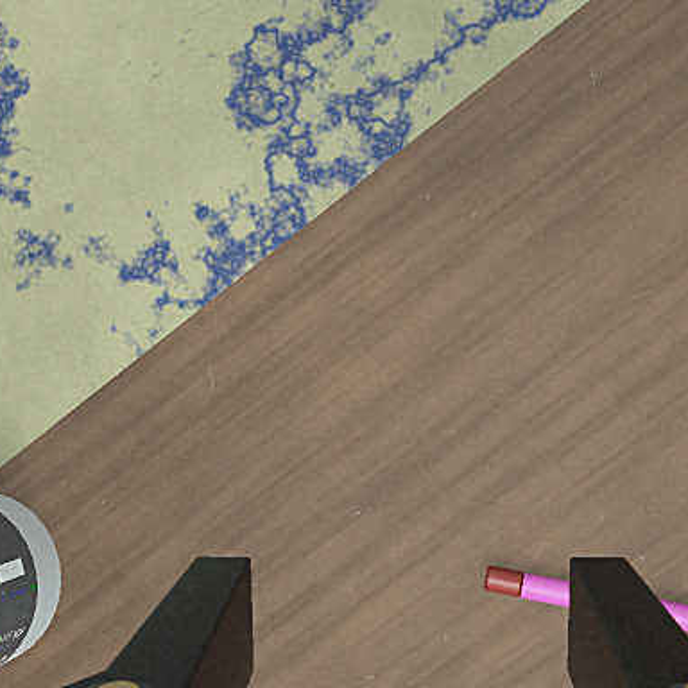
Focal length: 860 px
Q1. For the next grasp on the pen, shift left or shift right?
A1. right

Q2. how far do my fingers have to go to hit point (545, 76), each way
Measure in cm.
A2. right 4.6, then up 10.8, then forward 18.3

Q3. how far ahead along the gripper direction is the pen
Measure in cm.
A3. 13.8

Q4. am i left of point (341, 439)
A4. no

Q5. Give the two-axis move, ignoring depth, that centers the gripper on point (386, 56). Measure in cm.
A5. left 0.9, then up 11.7

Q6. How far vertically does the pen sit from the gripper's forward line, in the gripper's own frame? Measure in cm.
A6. down 6.5

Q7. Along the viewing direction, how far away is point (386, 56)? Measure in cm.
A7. 30.3

